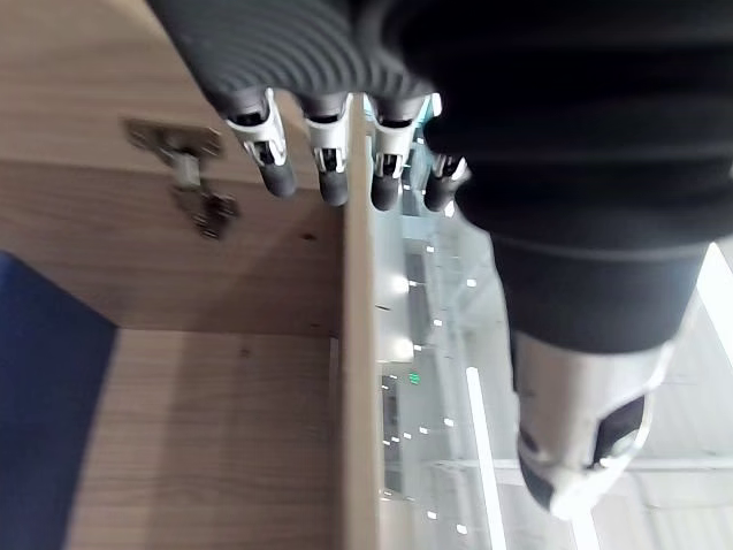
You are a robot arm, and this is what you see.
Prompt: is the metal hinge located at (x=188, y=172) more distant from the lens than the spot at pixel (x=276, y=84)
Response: yes

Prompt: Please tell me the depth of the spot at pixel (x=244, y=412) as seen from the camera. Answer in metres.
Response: 0.409 metres

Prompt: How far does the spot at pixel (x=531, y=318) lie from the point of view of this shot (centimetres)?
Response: 8.3 centimetres

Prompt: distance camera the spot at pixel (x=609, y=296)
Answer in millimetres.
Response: 64 millimetres

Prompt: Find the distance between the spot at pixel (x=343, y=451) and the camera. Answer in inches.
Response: 5.8 inches

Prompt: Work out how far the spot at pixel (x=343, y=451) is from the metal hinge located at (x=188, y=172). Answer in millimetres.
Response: 174 millimetres

